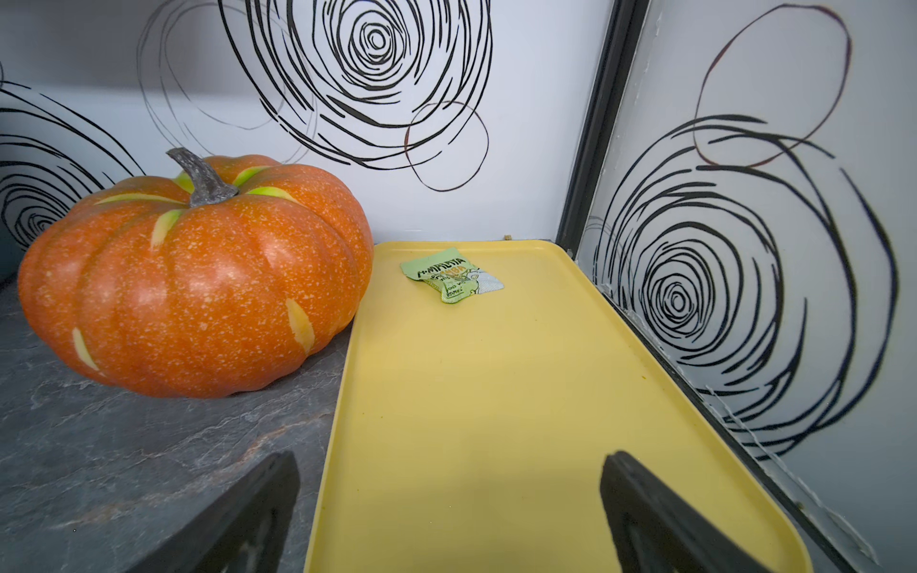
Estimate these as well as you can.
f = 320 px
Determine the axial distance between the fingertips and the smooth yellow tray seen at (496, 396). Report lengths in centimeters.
Around 13.0 cm.

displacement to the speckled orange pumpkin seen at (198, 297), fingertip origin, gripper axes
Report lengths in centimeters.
Left by 14.5 cm, up by 0.0 cm and forward by 9.7 cm.

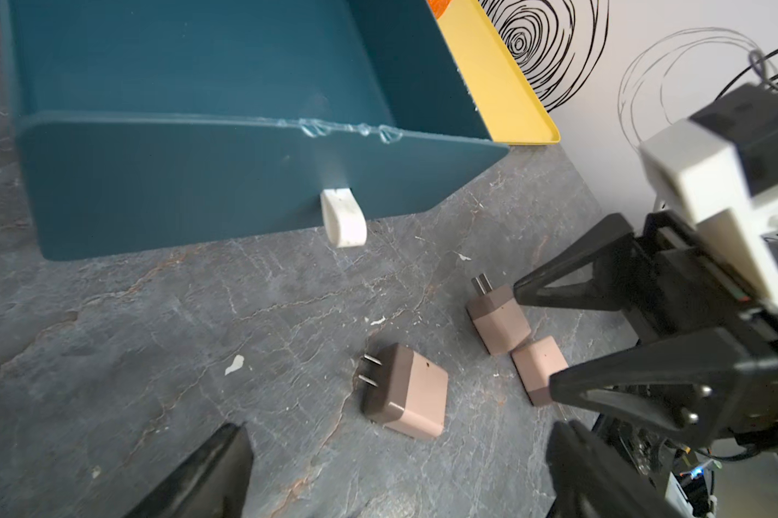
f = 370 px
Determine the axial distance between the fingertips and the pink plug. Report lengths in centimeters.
Around 9.1 cm.

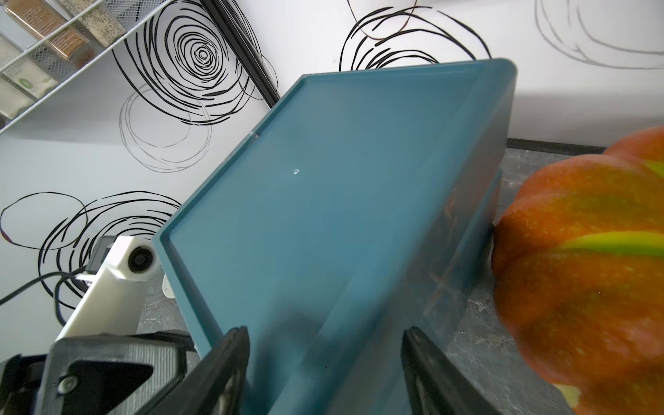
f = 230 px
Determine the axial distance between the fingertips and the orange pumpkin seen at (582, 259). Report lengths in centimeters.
Around 5.5 cm.

